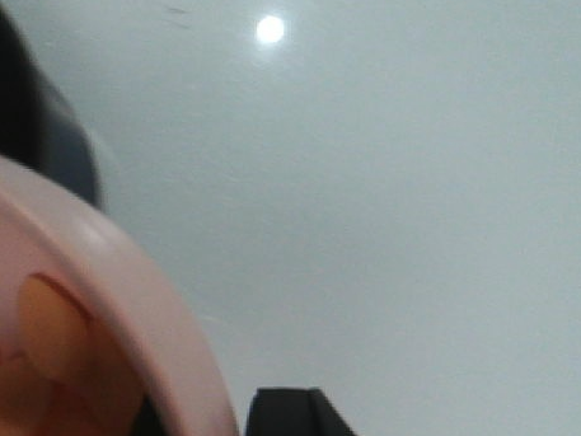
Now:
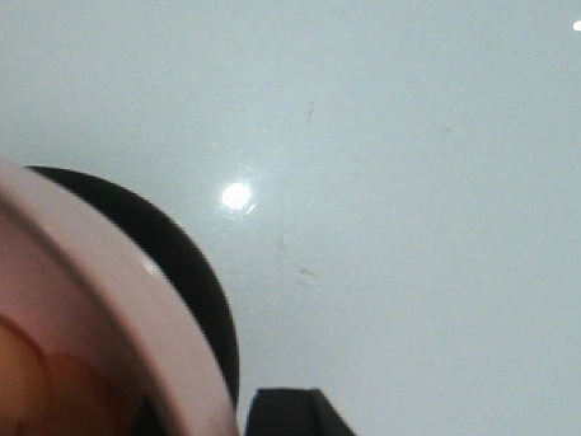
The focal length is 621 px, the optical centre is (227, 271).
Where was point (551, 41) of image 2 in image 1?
out of view
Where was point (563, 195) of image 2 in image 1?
out of view
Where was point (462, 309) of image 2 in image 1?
[367, 12]
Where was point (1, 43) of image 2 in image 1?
out of view
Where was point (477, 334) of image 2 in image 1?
[386, 36]
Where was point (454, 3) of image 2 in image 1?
out of view
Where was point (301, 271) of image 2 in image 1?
[185, 13]
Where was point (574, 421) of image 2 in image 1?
[502, 103]
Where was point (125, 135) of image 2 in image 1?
out of view
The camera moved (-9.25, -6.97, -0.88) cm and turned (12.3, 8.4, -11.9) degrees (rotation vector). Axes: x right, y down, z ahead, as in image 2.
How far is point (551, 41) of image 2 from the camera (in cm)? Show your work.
In image 1: out of view, so can't triangulate
Estimated depth ≈ 43.6 cm
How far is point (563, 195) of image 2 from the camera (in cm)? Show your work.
In image 1: out of view, so can't triangulate
Estimated depth ≈ 39.1 cm
